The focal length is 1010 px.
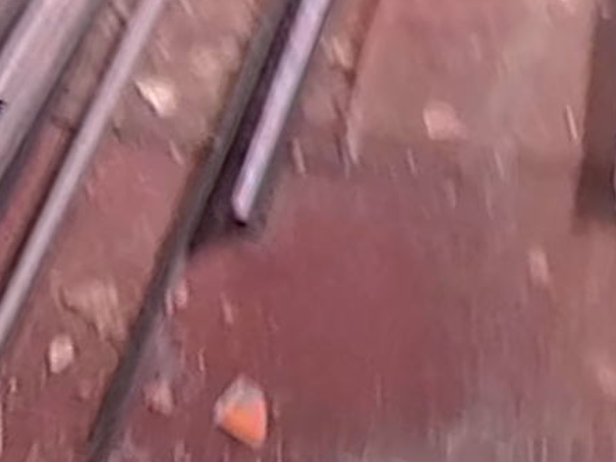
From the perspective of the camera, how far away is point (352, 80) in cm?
212.3

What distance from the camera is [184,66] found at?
7.328 ft

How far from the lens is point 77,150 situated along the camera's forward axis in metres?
2.116

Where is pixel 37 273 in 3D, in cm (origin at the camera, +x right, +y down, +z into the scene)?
(-50.4, 7.9, 198.6)

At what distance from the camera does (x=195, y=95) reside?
2.201 meters

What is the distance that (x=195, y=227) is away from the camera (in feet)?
6.480

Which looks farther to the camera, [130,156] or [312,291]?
[130,156]

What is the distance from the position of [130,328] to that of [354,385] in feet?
1.383

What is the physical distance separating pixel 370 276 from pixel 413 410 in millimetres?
272

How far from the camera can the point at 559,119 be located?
2.044 m

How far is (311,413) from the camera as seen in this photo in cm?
179.1

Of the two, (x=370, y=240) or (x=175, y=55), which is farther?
(x=175, y=55)

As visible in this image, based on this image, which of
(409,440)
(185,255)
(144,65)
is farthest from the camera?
(144,65)

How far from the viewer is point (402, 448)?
174.0cm

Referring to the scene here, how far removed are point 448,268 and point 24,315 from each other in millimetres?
784

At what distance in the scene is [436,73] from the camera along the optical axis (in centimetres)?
214.5

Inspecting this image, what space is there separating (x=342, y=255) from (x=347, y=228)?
57mm

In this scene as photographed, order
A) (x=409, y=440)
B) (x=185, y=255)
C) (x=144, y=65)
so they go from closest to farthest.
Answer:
(x=409, y=440) → (x=185, y=255) → (x=144, y=65)

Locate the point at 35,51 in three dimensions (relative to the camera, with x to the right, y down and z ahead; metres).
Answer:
(-0.584, -0.391, 2.271)

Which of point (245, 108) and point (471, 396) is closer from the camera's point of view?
point (471, 396)

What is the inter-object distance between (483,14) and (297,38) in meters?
0.430

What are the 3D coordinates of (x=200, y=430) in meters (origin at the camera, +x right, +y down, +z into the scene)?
(-0.179, 0.340, 1.776)

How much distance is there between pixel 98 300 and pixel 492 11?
1.056m
